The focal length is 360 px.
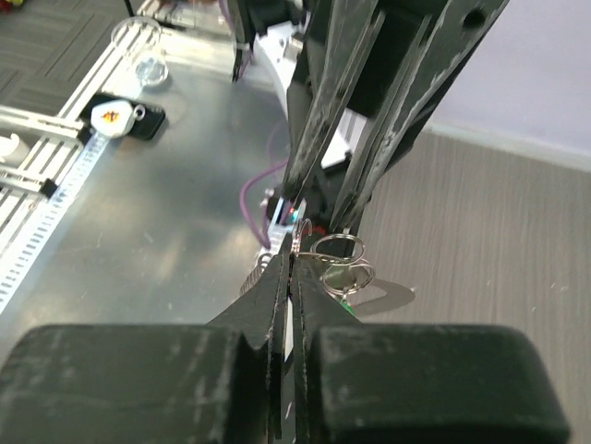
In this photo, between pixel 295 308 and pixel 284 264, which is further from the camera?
pixel 284 264

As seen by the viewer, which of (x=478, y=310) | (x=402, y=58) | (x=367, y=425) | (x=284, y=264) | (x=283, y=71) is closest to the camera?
(x=367, y=425)

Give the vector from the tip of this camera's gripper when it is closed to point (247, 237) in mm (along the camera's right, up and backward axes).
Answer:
(-76, -7, -437)

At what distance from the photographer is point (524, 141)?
71.1 centimetres

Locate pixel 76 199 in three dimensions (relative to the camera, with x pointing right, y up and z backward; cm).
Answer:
(-37.5, 3.8, -60.9)

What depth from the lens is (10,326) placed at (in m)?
0.519

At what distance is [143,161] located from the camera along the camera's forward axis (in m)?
0.644

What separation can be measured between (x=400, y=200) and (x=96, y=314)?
51.2 cm

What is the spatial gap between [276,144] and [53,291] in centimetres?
43.2

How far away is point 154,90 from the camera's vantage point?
717 mm

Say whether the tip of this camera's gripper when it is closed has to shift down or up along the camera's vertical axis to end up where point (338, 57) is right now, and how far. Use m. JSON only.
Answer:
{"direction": "up", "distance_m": 0.074}

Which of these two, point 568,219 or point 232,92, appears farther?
point 232,92

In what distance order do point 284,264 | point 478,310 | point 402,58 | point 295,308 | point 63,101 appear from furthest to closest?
point 63,101, point 478,310, point 402,58, point 284,264, point 295,308

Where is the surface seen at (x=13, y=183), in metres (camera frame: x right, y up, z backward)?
(-0.470, 0.063, -0.592)

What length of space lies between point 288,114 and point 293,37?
349mm

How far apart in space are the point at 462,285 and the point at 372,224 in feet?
0.548

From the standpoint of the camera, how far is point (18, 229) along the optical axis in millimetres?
584

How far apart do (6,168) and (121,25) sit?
1.327 ft

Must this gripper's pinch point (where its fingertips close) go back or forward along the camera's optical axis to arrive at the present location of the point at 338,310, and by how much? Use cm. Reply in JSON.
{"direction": "back", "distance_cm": 6.0}

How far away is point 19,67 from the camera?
71.81 inches

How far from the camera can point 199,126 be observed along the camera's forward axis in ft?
2.232

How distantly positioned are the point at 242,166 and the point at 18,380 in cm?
62.7

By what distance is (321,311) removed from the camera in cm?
8.8

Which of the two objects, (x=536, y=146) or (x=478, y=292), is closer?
(x=478, y=292)

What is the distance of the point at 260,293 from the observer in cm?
10.0

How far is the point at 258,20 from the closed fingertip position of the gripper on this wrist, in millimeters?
409

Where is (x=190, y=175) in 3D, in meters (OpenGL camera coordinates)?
(-0.186, 0.081, -0.633)
